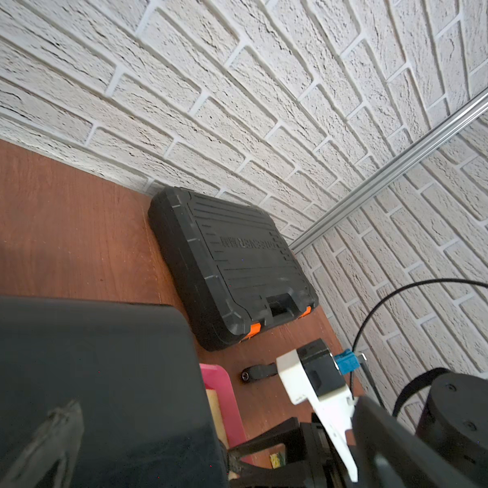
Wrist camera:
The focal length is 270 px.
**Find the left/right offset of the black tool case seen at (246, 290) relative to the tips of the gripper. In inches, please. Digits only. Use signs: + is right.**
1.7

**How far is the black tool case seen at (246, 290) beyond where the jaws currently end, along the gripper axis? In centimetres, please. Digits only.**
31.4

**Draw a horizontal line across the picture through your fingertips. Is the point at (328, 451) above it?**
no

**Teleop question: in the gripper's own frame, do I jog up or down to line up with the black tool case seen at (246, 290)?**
down

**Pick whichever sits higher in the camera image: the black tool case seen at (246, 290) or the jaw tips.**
the black tool case seen at (246, 290)

